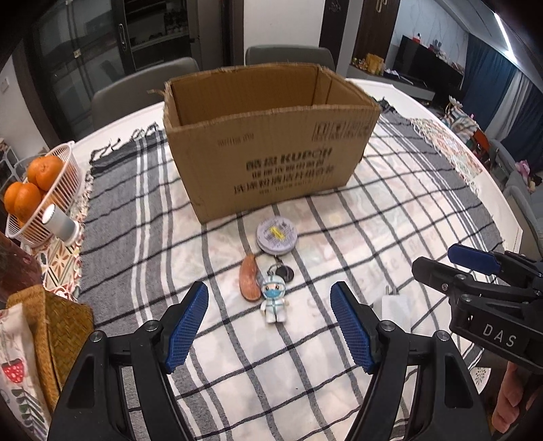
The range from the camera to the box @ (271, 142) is 18.8 centimeters.
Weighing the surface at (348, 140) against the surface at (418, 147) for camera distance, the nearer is the surface at (348, 140).
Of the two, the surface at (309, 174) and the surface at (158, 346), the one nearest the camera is the surface at (158, 346).
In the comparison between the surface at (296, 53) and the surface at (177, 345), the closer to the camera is the surface at (177, 345).
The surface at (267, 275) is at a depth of 24.0 centimeters.
